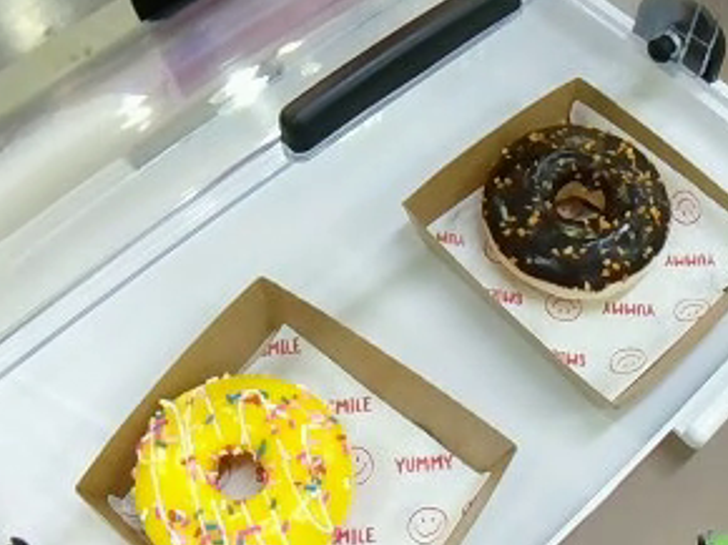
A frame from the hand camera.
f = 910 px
Left or right: which way does the cardboard box located at (267, 307) travel to reach the chocolate donut located at (576, 197) in this shot?
right
Is the width of the chocolate donut located at (576, 197) small enough for fingers that open to 0.2 m? Return a boolean.
True
The chocolate donut located at (576, 197) stays where it is. Does the cardboard box located at (267, 307) need to move up or down in the image to get there?
up
